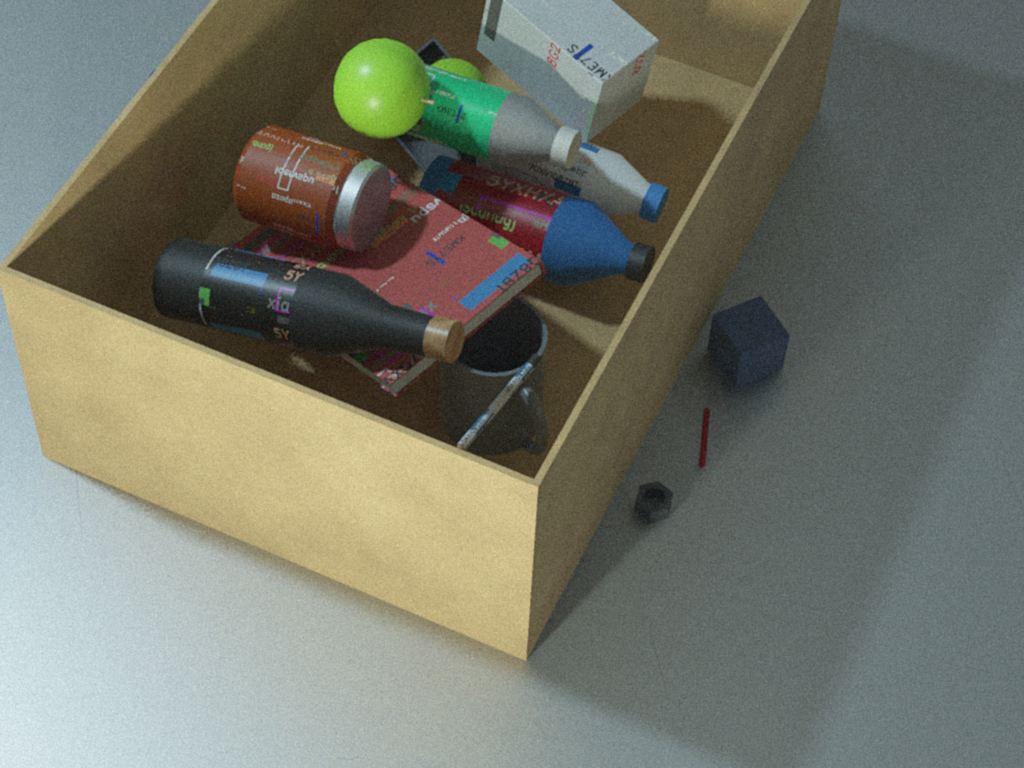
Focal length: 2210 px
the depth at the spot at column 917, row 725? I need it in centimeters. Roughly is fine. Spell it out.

One hundred fifty-five centimetres.

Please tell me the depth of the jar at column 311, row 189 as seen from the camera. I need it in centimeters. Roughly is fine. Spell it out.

One hundred sixty-one centimetres.

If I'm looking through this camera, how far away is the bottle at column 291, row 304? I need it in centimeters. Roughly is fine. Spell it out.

One hundred fifty-five centimetres.

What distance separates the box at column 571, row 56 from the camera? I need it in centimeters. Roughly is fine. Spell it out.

One hundred sixty-nine centimetres.

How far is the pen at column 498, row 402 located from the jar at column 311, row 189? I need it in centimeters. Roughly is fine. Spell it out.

Twenty-one centimetres.

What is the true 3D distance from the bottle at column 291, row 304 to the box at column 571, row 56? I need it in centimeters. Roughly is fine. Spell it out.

Thirty-one centimetres.

